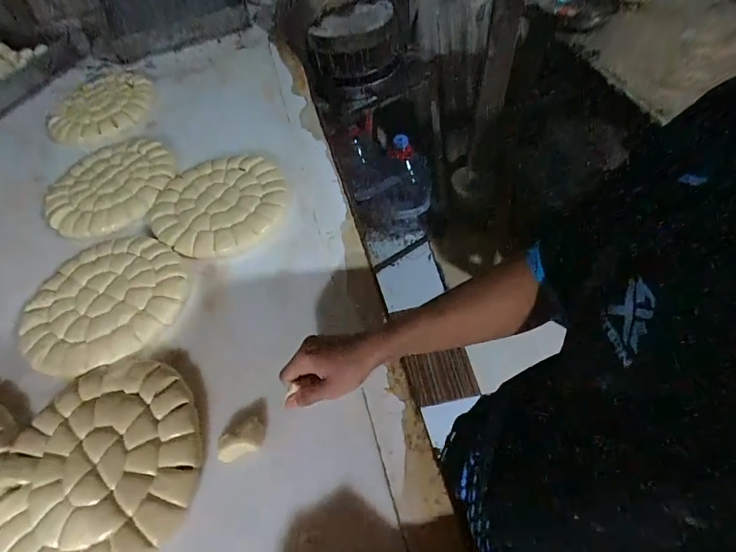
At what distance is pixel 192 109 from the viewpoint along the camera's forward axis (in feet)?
4.608

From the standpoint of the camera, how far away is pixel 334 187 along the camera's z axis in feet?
2.744

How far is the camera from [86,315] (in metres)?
0.666

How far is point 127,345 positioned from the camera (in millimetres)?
635

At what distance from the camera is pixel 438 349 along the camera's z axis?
50.5 cm

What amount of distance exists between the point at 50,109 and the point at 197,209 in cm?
59.4

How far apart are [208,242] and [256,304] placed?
0.187 m

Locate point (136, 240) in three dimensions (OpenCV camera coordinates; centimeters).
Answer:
(-42.1, -6.4, 74.8)

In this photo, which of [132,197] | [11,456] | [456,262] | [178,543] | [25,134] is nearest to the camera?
[178,543]

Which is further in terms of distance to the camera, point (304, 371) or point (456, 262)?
point (456, 262)

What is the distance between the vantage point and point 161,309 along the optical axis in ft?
2.229

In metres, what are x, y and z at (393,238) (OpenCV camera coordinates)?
(0.121, -0.177, 1.957)

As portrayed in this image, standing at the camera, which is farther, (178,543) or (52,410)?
(52,410)

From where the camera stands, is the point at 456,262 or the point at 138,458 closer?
the point at 138,458

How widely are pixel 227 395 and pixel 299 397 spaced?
0.567ft

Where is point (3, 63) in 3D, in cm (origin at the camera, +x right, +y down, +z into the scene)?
(-116.4, -67.7, 131.5)

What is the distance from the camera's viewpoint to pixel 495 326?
0.496 m

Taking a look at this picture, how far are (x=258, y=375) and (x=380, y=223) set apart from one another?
1.337 m

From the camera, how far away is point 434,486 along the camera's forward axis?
0.498 metres

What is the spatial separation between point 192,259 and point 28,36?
3.632 ft

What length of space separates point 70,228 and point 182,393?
45.9 cm

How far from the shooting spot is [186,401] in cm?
57.5

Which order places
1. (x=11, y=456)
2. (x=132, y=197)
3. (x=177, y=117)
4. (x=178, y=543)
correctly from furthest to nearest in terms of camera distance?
(x=177, y=117) > (x=132, y=197) > (x=11, y=456) > (x=178, y=543)
